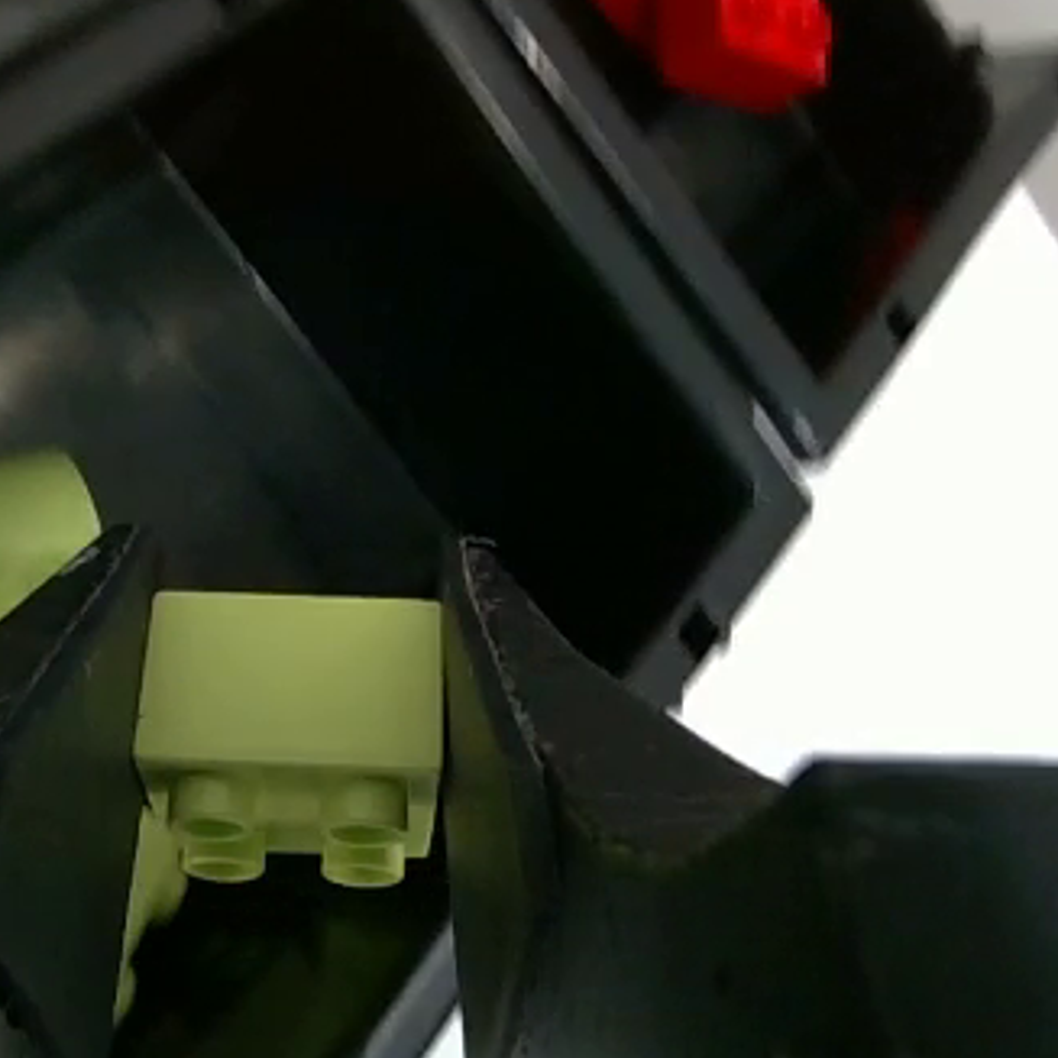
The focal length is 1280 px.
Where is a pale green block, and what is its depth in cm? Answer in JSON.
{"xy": [292, 732], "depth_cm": 12.9}
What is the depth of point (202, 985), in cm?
17.7
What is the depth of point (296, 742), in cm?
12.8
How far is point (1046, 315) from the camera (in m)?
0.386
